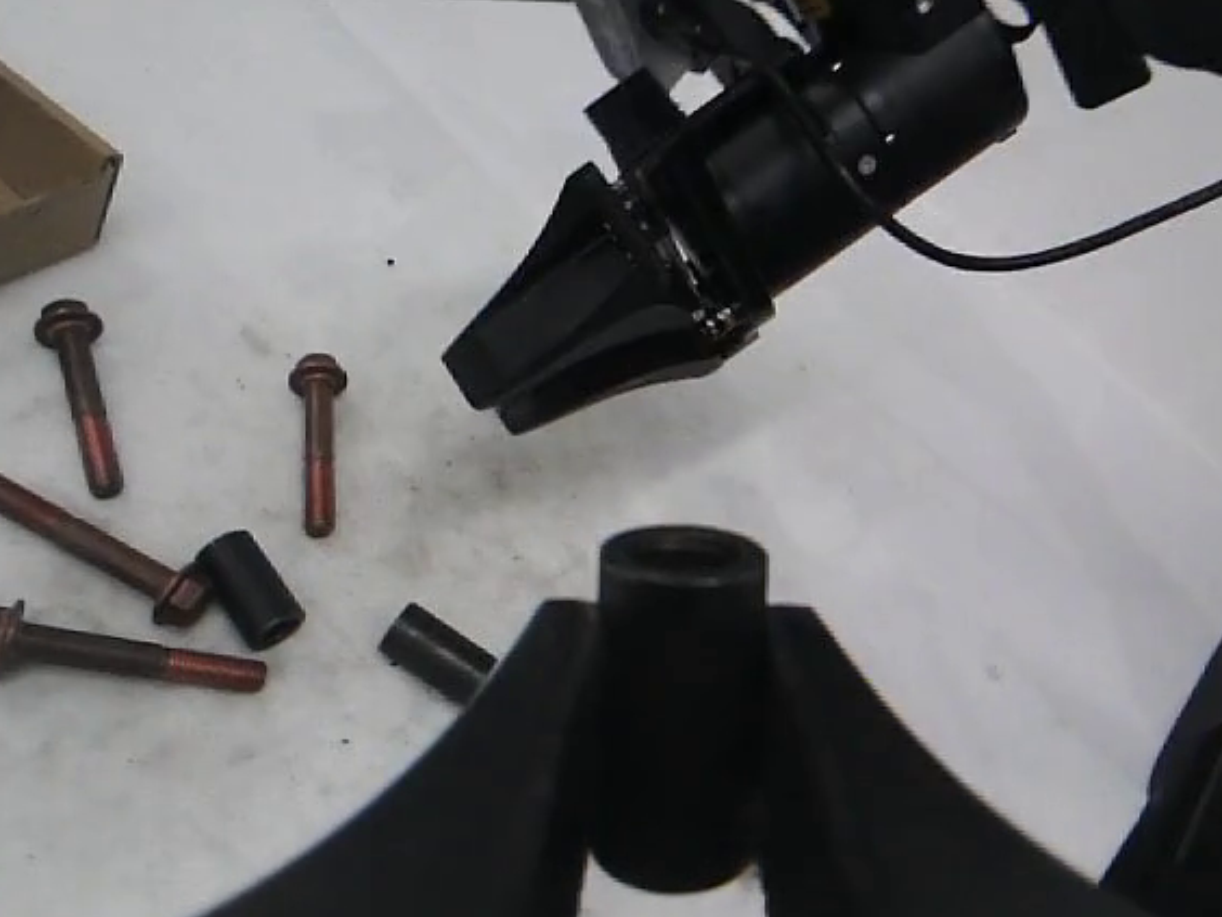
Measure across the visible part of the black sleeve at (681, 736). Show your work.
True size ≈ 3.6 cm
Edge pixels: (676, 894), (688, 528)
Size in the image = √((688 - 676)² + (894 - 528)²) = 366 px
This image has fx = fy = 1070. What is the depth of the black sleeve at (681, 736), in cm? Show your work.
Distance from the camera = focal length × true size / size in the image = 1070 × 3.6 / 366 = 10.5 cm
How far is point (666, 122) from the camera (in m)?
0.300
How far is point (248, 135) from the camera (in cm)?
48.2
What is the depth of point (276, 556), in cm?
34.2
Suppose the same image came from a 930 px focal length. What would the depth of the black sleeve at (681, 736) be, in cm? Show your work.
Distance from the camera = focal length × true size / size in the image = 930 × 3.6 / 366 = 9.1 cm
